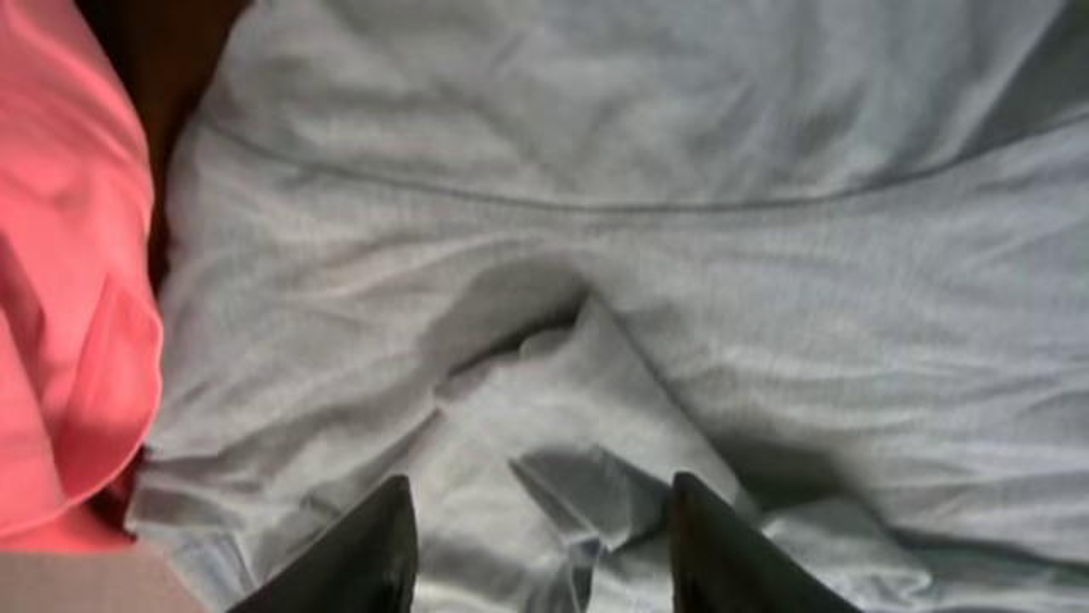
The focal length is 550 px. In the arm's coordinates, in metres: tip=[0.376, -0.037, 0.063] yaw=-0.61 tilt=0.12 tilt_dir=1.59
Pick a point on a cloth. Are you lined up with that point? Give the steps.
Cloth: at (80, 329)
Spot straight below the gripper: (557, 362)
Offset right in the image ≈ -0.129 m
Offset up in the image ≈ 0.006 m
Image right, in the arm's axes = (cos(yaw), sin(yaw)) = (cos(-0.61), sin(-0.61)) = (0.820, -0.573)
Image up, in the arm's axes = (-sin(yaw), cos(yaw)) = (0.573, 0.820)
Move = offset right · image right + offset up · image up = -0.129 · (0.820, -0.573) + 0.006 · (0.573, 0.820) = (-0.102, 0.079) m
Target = tip + move = (0.376, -0.037) + (-0.102, 0.079) = (0.274, 0.042) m
Length of the move = √((-0.102)² + 0.079²) = 0.129 m
Lined up (within 0.02 m)? 0.129 ≥ 0.02, so no
